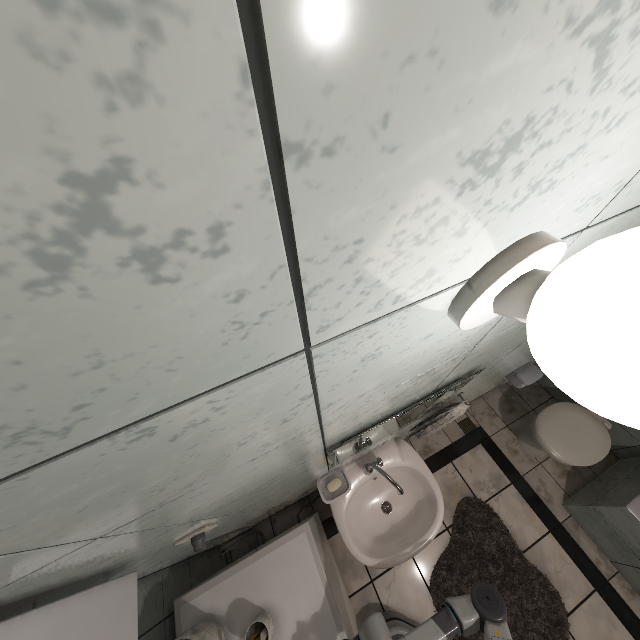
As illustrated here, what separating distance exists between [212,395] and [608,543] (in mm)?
2669

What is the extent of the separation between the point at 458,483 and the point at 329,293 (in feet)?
7.658

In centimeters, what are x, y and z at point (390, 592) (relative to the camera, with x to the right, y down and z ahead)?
(44.0, 170.2, 152.1)

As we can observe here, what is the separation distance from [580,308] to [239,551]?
7.556 ft

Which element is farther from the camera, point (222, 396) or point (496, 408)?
point (496, 408)

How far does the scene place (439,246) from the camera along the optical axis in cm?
16.5

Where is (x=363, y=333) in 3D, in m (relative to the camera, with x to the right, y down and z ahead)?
(0.038, 0.012, 0.213)

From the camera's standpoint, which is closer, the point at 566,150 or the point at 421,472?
the point at 566,150

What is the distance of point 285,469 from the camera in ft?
1.837

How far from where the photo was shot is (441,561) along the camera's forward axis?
158.0 centimetres

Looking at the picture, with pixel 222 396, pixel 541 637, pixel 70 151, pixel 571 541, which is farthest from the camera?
pixel 571 541

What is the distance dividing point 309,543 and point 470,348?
113.7 cm

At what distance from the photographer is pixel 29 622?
0.363m

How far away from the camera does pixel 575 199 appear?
0.202 meters

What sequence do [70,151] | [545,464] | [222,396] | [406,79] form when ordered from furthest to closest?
[545,464]
[222,396]
[406,79]
[70,151]

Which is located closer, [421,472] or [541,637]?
[421,472]

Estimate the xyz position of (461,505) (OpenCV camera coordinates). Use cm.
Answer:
(101.2, 132.7, 174.2)

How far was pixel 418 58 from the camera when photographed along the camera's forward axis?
8.0 cm

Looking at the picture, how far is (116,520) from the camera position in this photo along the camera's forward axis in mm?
300

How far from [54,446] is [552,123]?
0.332 metres

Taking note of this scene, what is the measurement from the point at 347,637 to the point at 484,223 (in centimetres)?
145.0

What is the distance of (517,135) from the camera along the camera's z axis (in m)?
0.123

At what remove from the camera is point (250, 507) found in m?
0.815
